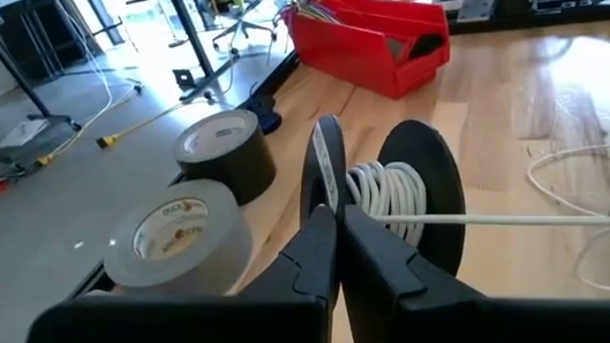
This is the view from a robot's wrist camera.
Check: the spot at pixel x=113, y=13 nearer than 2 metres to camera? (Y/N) N
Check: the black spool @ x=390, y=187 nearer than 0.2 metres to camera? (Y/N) Y
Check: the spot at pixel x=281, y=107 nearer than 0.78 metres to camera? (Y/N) Y
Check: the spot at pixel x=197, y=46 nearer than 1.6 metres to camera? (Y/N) N
